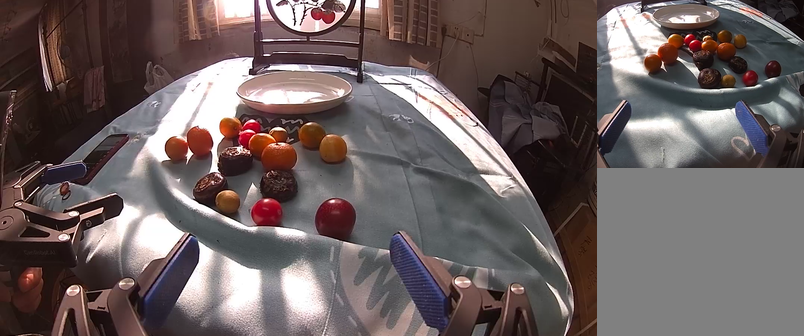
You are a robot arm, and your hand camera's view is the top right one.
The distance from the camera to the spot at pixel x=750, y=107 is 20 cm.
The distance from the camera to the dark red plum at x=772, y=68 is 25 cm.
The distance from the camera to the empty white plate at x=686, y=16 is 47 cm.
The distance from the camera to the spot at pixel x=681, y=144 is 15 cm.
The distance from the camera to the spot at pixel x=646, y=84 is 23 cm.
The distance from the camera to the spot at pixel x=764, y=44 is 36 cm.
